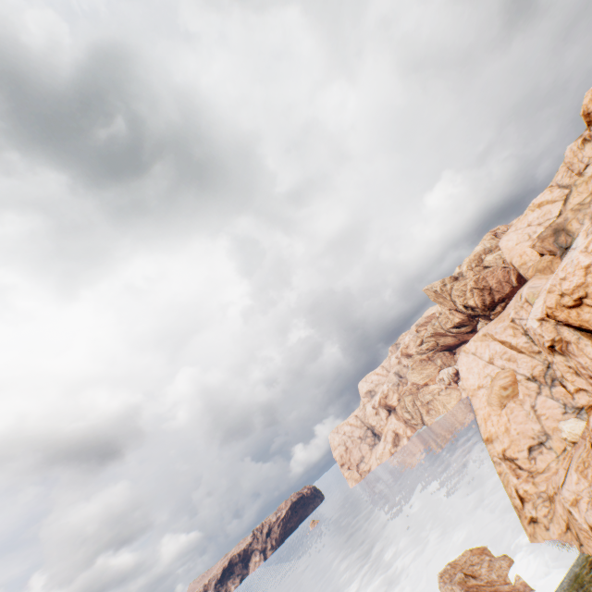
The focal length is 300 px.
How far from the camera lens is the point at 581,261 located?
2439 centimetres

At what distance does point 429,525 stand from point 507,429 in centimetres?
2854

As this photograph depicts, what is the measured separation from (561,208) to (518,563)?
136 feet

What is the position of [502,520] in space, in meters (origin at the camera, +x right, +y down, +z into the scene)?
(28.94, 31.40, 41.44)

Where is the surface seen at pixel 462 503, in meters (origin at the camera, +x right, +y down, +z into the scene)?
(30.29, 37.88, 54.00)

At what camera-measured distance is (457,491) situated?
59406 mm

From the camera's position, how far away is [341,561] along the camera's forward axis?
246ft

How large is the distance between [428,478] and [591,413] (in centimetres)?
6430

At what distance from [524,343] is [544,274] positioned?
917cm

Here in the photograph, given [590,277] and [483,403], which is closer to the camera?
[590,277]

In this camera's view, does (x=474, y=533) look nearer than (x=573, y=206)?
No

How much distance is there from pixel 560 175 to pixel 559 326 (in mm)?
29113

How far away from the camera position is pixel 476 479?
57625 mm

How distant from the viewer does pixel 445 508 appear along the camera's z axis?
5728cm

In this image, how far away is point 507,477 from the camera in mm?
39125

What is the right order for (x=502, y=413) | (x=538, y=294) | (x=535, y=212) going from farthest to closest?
(x=535, y=212) → (x=502, y=413) → (x=538, y=294)

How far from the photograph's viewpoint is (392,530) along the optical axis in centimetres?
6725

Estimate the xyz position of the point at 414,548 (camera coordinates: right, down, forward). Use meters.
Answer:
(21.33, 45.24, 53.12)

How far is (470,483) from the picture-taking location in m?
58.3

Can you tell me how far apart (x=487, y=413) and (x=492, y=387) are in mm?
4462

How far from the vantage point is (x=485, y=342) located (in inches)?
1811

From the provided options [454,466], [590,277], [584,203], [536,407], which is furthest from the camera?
[454,466]

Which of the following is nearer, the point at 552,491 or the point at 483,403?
the point at 552,491
